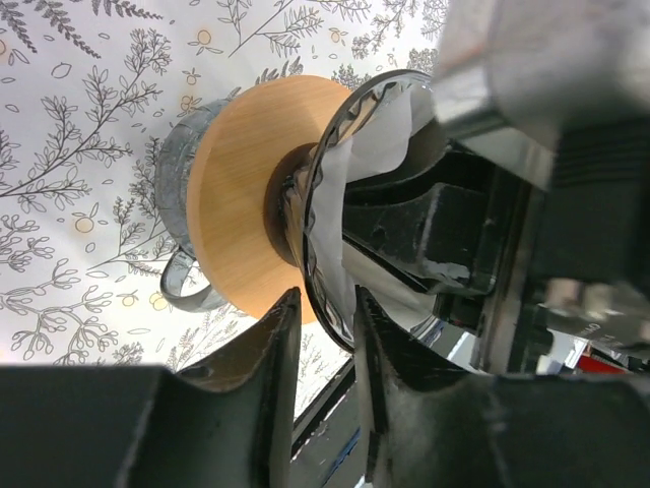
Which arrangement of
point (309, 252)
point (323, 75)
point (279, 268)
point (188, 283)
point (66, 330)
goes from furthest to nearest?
1. point (323, 75)
2. point (188, 283)
3. point (66, 330)
4. point (279, 268)
5. point (309, 252)

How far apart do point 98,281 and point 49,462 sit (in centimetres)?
24.1

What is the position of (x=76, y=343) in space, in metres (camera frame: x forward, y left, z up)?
(0.238, 0.153, -0.059)

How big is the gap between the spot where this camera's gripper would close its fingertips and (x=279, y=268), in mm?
41

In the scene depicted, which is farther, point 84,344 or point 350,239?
point 84,344

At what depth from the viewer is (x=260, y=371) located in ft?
0.243

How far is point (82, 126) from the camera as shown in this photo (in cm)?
21.6

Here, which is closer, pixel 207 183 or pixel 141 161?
pixel 207 183

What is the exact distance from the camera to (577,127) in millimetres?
40

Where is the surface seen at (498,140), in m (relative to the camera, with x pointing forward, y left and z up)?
(0.049, -0.021, 0.013)

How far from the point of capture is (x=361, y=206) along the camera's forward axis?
0.474 ft

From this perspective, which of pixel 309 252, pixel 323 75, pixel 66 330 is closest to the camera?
pixel 309 252

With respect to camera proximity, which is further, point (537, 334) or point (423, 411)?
point (537, 334)

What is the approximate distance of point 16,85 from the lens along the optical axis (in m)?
0.196

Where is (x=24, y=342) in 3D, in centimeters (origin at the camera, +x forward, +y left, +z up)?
(22.1, 17.2, -5.4)

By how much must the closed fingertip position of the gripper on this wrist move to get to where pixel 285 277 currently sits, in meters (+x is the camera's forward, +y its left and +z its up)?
(0.037, 0.019, 0.005)

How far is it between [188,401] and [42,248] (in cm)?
22.6

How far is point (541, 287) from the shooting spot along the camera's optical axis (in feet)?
0.283

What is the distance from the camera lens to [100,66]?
0.215 metres

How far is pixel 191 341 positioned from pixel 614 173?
0.289 metres

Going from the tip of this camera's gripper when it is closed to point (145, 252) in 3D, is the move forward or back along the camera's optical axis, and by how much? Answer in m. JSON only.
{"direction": "forward", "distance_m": 0.103}

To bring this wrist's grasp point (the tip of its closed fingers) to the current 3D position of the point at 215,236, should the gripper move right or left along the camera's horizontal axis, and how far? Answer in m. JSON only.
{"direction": "left", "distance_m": 0.044}

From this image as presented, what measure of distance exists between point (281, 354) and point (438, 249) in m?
0.044

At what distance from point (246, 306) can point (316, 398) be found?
0.240m

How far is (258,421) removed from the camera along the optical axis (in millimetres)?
66

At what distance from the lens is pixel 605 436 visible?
3.0cm

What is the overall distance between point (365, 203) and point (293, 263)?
5.7cm
